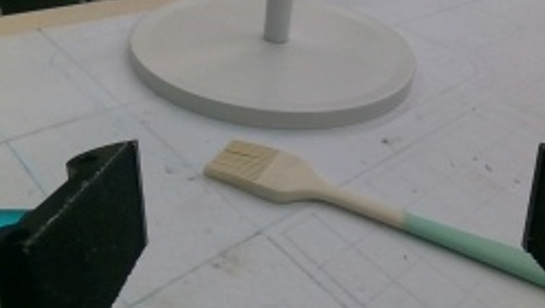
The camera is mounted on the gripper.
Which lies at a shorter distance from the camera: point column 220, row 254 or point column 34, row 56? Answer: Point column 220, row 254
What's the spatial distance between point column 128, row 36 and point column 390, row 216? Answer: 24.7 cm
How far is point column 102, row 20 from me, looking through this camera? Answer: 37.9 cm
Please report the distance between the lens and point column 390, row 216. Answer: 21.8 cm
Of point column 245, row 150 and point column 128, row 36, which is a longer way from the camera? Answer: Point column 128, row 36
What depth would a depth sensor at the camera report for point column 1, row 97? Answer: 27.9 cm
